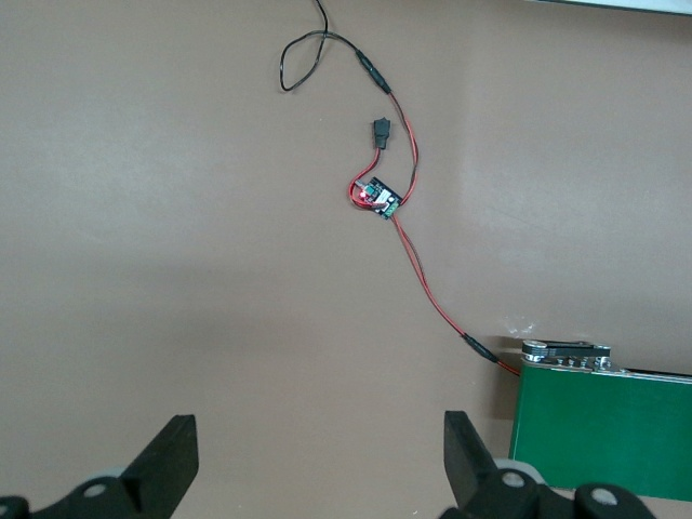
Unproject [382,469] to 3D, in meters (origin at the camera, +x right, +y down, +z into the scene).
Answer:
(0.047, 0.292, 0.592)

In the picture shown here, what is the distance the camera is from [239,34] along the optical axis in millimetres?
541

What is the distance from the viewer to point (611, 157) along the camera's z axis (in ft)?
1.800

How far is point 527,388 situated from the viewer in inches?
20.13

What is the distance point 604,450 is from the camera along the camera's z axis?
0.514 m

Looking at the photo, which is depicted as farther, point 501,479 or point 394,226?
point 394,226

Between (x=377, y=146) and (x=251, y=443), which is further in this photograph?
(x=251, y=443)

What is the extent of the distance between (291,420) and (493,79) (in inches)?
21.05

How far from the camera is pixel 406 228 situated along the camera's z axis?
56.2cm

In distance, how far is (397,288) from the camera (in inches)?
22.39

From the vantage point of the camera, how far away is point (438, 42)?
539 millimetres

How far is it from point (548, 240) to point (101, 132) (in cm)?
61.7

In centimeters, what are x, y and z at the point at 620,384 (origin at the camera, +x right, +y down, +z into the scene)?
(33.0, 14.6, 50.6)

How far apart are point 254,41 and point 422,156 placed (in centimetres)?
26.5

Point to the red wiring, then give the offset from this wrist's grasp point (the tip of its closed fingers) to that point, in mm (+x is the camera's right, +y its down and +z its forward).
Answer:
(428, 293), offset (118, -23, 404)

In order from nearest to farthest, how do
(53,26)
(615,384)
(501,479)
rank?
1. (501,479)
2. (615,384)
3. (53,26)

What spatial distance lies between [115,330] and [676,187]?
784 mm

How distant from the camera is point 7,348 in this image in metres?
0.582
